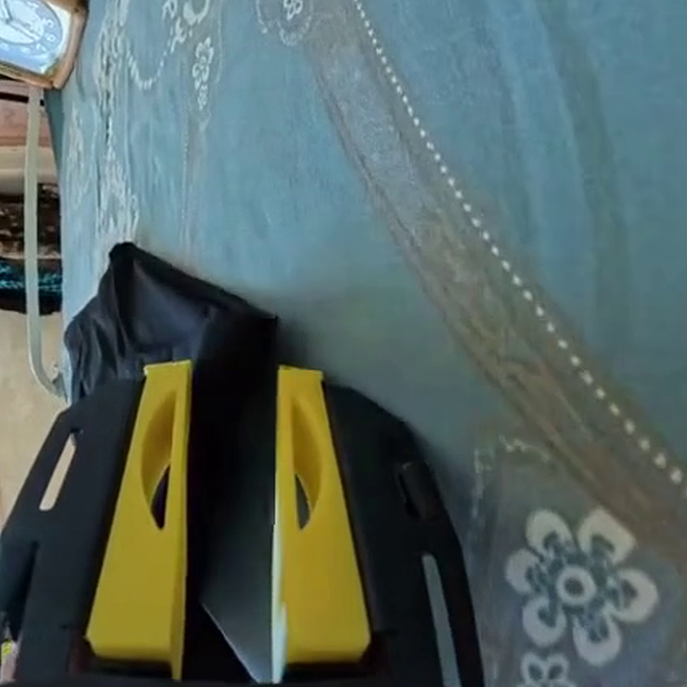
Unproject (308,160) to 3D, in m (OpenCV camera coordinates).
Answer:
(-0.011, -0.073, 0.175)

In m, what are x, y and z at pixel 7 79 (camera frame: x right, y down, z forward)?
(-0.850, -0.759, 0.884)

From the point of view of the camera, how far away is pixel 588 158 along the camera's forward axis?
93mm

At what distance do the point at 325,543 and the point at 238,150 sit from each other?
20.5cm

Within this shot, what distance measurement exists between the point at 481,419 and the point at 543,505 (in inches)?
1.06

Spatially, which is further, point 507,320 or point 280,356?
point 280,356

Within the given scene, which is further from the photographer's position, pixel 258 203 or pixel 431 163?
pixel 258 203

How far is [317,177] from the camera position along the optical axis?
0.559ft

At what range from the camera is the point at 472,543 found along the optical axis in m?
0.115

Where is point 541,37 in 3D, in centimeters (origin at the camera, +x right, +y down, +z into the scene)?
(5.3, -7.4, 9.6)

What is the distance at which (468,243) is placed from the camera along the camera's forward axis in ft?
0.395

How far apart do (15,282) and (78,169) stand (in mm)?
1710

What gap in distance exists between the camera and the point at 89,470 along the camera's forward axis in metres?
0.075

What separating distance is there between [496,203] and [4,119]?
1.911m

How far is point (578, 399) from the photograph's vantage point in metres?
0.097

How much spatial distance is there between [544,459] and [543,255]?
4.7cm

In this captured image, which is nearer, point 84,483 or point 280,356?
point 84,483

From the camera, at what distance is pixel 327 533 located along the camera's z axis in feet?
0.248

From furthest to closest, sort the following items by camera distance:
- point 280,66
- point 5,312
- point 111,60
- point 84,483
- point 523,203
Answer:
point 5,312 > point 111,60 > point 280,66 > point 523,203 > point 84,483

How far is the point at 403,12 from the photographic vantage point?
0.423 ft

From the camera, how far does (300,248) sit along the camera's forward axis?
0.182 meters

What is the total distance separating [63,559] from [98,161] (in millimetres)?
634

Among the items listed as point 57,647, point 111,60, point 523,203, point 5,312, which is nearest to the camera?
point 57,647
